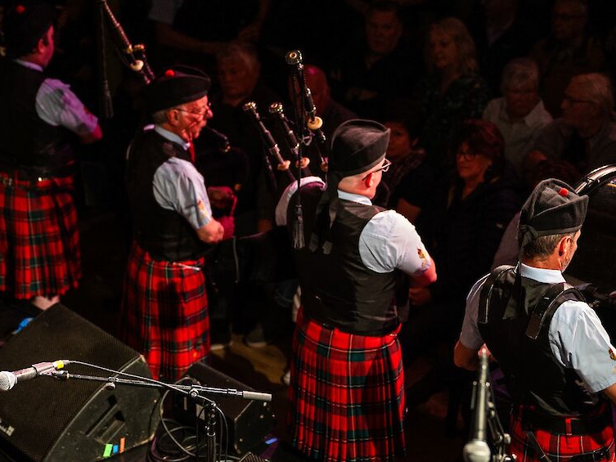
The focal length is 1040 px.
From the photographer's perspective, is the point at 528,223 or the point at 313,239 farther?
the point at 313,239

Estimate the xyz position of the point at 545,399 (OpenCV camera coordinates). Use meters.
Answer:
(0.68, 0.48, 2.98)

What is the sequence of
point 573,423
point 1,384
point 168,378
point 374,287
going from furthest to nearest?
point 168,378 > point 374,287 > point 573,423 > point 1,384

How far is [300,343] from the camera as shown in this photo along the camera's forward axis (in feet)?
12.7

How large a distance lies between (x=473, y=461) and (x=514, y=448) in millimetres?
1353

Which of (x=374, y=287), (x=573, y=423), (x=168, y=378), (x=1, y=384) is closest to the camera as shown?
(x=1, y=384)

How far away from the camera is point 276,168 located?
448cm

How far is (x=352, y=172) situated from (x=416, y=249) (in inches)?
13.5

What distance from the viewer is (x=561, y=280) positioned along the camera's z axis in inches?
111

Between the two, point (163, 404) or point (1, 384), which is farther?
point (163, 404)

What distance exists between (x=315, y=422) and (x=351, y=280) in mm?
624

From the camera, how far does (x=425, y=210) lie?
473 cm

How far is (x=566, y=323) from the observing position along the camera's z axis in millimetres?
2764

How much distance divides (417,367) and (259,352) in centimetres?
82

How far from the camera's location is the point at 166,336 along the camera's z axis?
14.8 feet

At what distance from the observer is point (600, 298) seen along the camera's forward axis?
3.07m

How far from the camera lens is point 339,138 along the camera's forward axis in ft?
11.4

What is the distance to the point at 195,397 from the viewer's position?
279cm

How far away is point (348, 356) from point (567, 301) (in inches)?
44.1

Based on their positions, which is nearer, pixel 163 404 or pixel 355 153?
pixel 355 153

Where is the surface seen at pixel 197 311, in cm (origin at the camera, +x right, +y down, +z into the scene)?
(-47, 34, 453)

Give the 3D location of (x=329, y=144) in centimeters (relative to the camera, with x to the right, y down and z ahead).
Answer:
(9, -37, 439)

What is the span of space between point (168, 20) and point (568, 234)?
4.20 m
